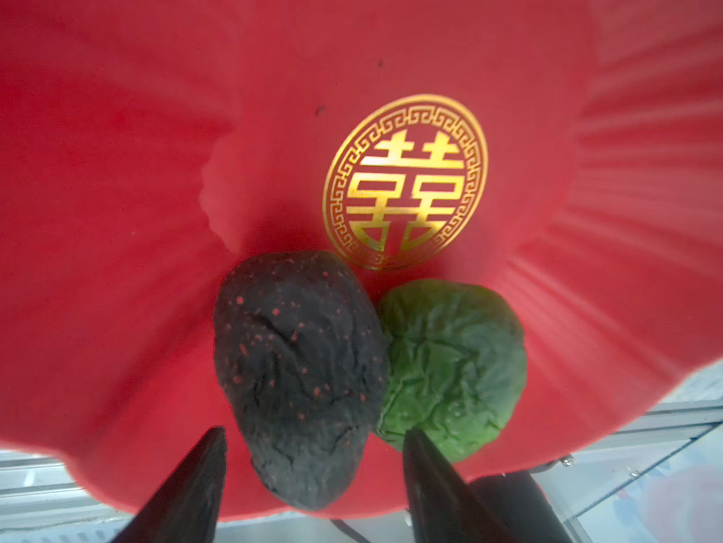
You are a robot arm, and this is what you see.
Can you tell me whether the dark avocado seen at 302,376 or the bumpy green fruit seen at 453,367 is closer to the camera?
The dark avocado
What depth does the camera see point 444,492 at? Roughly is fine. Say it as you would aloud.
Three inches
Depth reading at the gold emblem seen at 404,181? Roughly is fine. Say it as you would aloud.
Four inches
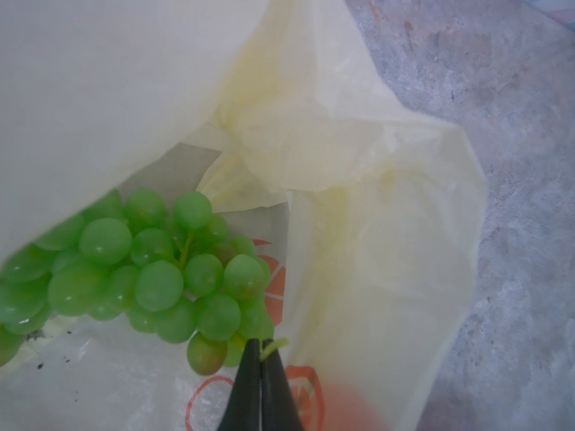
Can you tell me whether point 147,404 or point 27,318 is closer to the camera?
Point 27,318
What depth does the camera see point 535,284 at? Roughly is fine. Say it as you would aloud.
Twelve inches
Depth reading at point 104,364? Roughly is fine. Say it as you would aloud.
Five inches
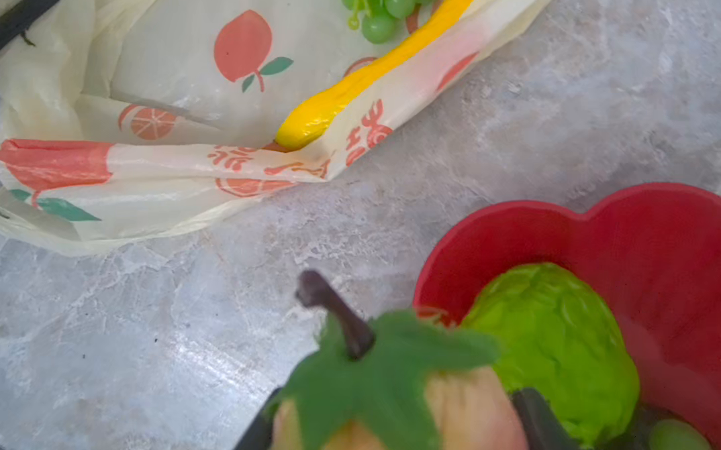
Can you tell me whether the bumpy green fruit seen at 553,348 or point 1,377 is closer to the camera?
The bumpy green fruit seen at 553,348
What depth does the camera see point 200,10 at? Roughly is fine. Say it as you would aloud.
Twelve inches
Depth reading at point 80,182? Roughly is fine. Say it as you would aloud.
Nine inches
